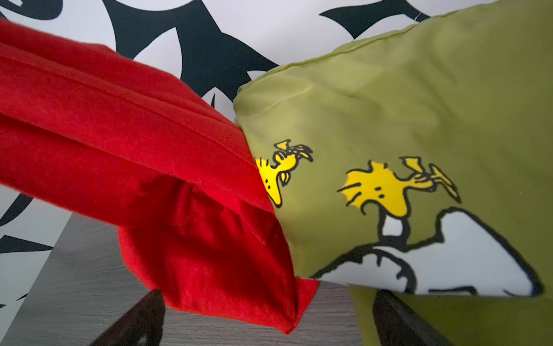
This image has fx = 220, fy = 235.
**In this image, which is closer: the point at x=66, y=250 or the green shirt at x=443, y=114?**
The green shirt at x=443, y=114.

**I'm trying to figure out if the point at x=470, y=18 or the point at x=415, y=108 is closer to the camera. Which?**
The point at x=415, y=108.

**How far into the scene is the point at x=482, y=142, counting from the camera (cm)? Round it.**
14 centimeters.

